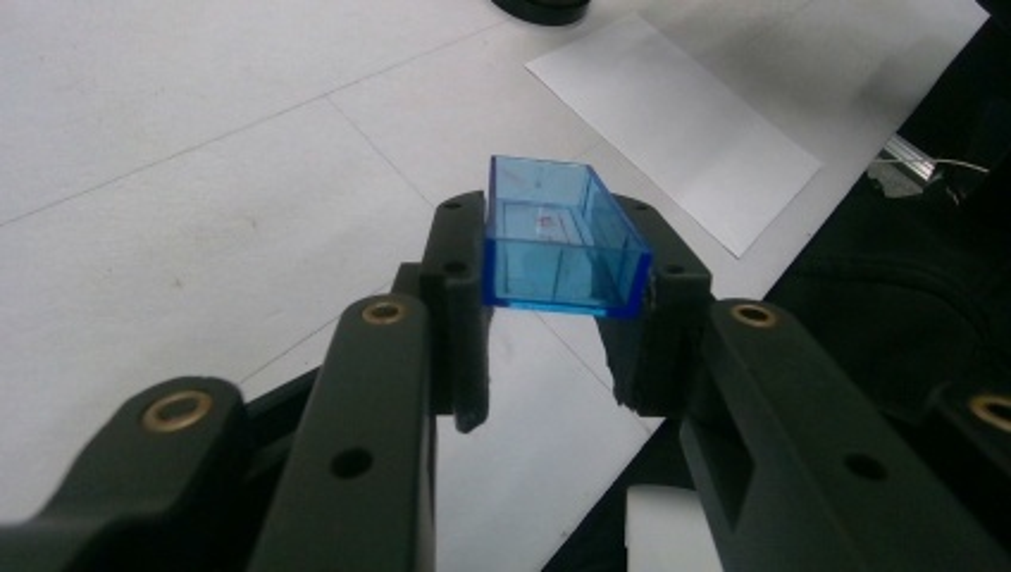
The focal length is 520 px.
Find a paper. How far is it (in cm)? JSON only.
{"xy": [685, 129], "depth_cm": 28.4}
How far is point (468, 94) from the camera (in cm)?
25.5
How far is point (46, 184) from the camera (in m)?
0.18
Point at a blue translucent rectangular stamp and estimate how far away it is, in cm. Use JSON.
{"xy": [566, 249], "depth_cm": 9.2}
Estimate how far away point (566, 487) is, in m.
0.18
